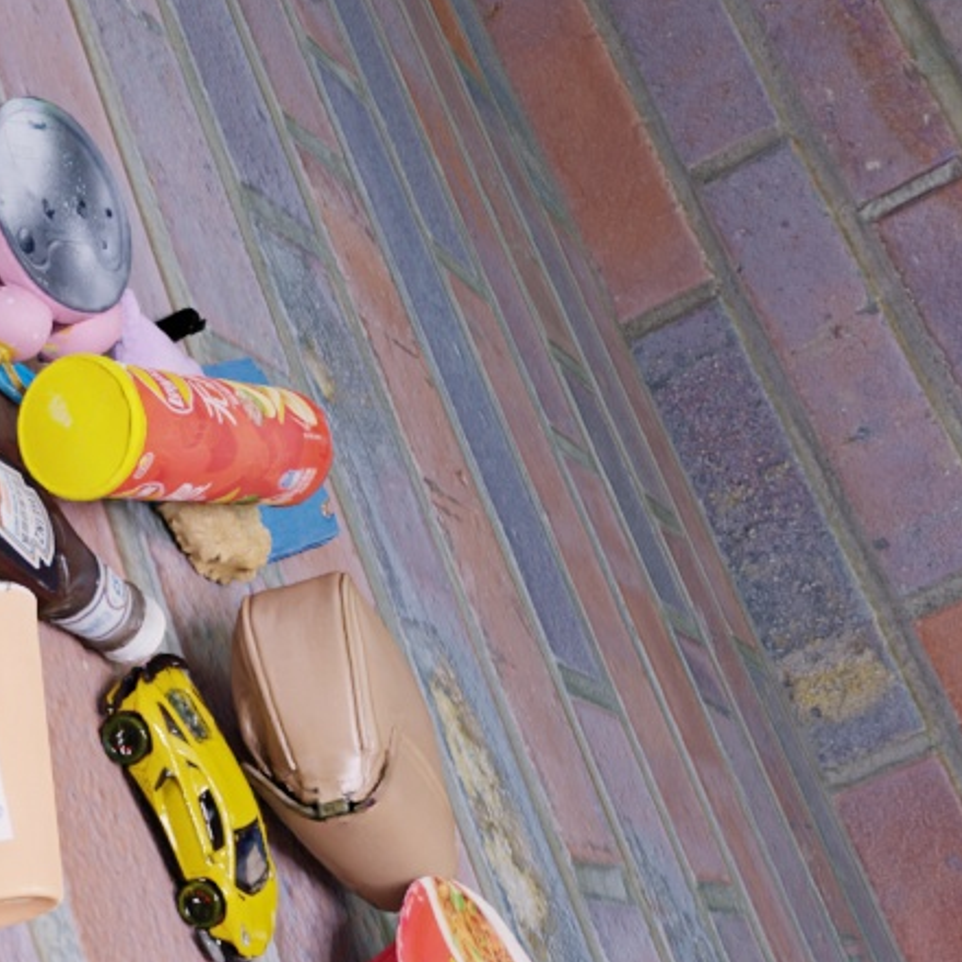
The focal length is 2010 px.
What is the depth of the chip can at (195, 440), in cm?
105.4
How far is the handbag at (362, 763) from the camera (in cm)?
108.1
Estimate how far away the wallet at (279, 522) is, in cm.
127.9
